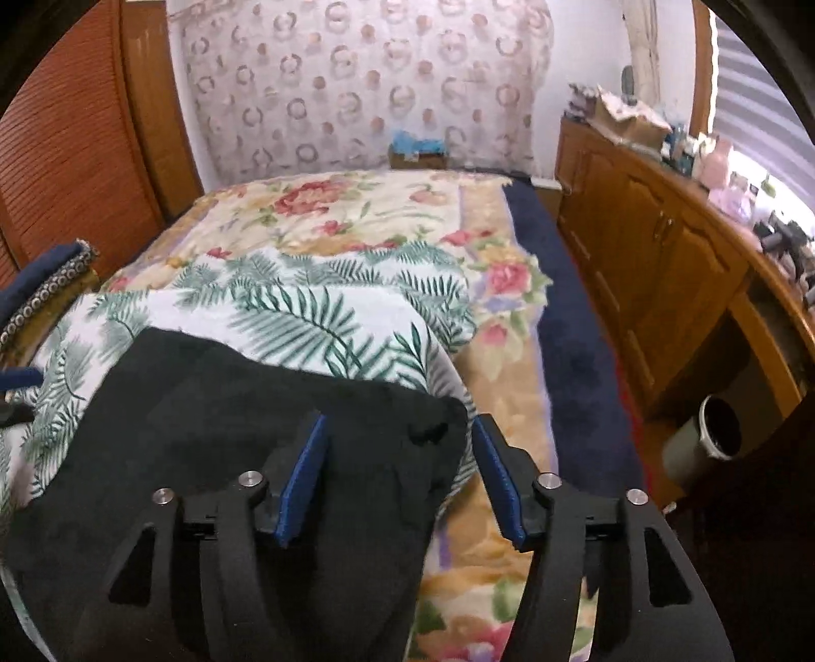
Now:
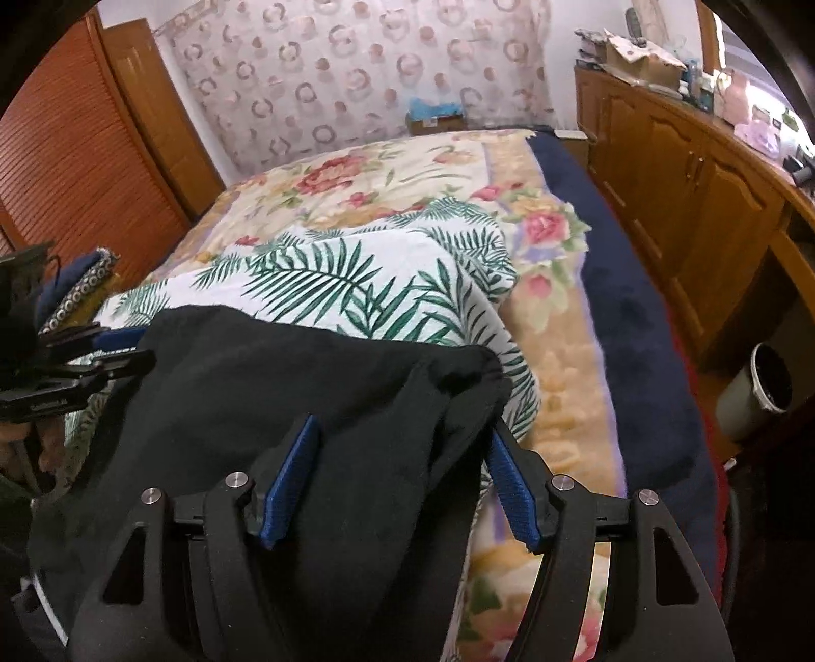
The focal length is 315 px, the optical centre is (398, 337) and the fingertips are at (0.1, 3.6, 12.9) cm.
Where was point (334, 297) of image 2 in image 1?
[317, 347]
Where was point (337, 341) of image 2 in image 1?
[327, 380]
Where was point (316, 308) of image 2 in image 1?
[300, 354]
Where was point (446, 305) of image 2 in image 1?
[416, 368]
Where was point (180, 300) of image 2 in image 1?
[164, 319]
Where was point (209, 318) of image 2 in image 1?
[204, 349]
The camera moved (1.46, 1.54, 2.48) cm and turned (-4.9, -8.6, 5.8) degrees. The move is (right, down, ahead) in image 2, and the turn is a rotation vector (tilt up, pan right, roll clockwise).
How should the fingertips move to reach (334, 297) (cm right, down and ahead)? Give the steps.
Match in image 1: (317, 347)
Lens distortion: small
Without the rotation = (317, 347) rotated by (4.9, 8.6, -5.8) degrees = (366, 326)
Parallax in x = 366 - 334 = 32 px
Pixels from centre = 366 - 398 = -32 px
Depth = (focal length * move right - pixels from centre * move ahead) / parallax = (315 * 1.46 - (-32) * 2.48) / 32 = (459.9 - (-79.36)) / 32 = 539.26 / 32 = 16.9 cm
Right of the camera = (x - centre x) * depth / focal length = (334 - 398) * 16.9 / 315 = -3.4 cm
Down from the camera = (y - centre y) * depth / focal length = (297 - 337) * 16.9 / 315 = -2.1 cm
From the fingertips = (right, down, depth) - fingertips = (-3.4, -2.1, 16.9) - (0.1, 3.6, 12.9) = (-3.5, -5.7, 4.0) cm
Would closing now pinch that exact spot? no
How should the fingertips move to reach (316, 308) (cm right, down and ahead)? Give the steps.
Match in image 1: (300, 354)
Lens distortion: small
Without the rotation = (300, 354) rotated by (4.9, 8.6, -5.8) degrees = (351, 334)
Parallax in x = 351 - 316 = 35 px
Pixels from centre = 351 - 398 = -47 px
Depth = (focal length * move right - pixels from centre * move ahead) / parallax = (315 * 1.46 - (-47) * 2.48) / 35 = (459.9 - (-116.56)) / 35 = 576.46 / 35 = 16.5 cm
Right of the camera = (x - centre x) * depth / focal length = (316 - 398) * 16.5 / 315 = -4.3 cm
Down from the camera = (y - centre y) * depth / focal length = (308 - 337) * 16.5 / 315 = -1.5 cm
From the fingertips = (right, down, depth) - fingertips = (-4.3, -1.5, 16.5) - (0.1, 3.6, 12.9) = (-4.4, -5.1, 3.6) cm
Would closing now pinch that exact spot? no
